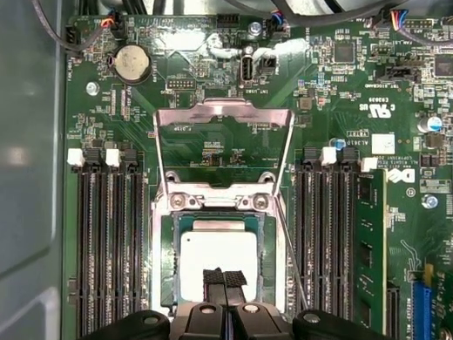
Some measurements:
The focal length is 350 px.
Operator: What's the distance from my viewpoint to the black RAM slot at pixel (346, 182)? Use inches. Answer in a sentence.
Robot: The camera is separated from the black RAM slot at pixel (346, 182) by 7.6 inches.
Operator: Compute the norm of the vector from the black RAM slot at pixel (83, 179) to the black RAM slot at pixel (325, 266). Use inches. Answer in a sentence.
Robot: A straight line from the black RAM slot at pixel (83, 179) to the black RAM slot at pixel (325, 266) would be 5.7 inches long.
